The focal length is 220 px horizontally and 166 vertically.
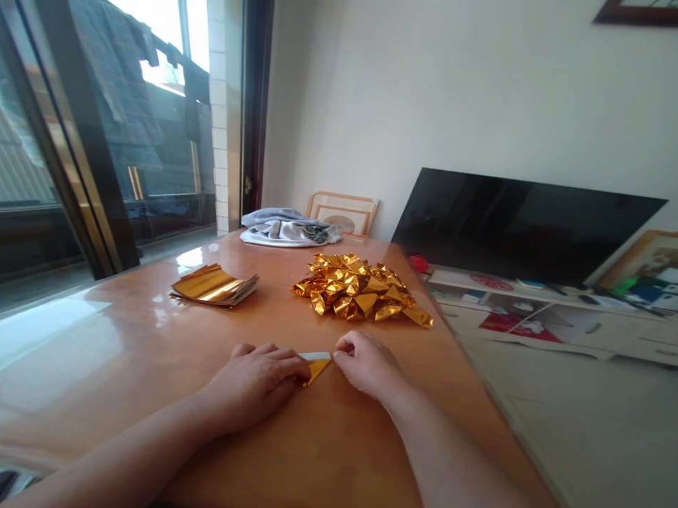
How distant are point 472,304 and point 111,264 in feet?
6.307

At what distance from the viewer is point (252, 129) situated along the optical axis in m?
1.227

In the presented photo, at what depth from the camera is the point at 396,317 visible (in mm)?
507

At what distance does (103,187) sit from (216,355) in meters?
0.705

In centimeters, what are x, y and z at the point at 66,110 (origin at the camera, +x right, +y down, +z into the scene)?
(-63.1, -44.2, 49.4)

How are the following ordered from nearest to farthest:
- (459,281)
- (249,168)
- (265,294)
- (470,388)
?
(470,388)
(265,294)
(249,168)
(459,281)

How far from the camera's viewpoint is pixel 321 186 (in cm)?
179.6

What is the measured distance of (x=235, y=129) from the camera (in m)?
1.190

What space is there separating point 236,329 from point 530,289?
1.805m

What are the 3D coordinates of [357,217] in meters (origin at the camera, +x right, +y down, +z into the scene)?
(0.126, -0.344, 1.651)

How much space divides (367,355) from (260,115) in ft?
5.099

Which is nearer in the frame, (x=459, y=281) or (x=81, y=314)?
(x=81, y=314)

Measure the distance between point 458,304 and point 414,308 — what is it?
1.260 m

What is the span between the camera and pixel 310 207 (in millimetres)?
1675

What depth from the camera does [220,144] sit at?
4.262ft

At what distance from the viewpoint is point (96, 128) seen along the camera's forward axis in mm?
536

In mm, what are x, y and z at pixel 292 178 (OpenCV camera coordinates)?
(-355, -749, 1703)

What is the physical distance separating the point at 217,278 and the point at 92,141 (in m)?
0.569

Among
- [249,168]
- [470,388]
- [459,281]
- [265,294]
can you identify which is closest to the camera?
[470,388]

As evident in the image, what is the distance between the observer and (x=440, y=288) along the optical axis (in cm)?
163.3

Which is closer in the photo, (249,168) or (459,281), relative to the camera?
(249,168)

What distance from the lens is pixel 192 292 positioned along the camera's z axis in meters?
0.455
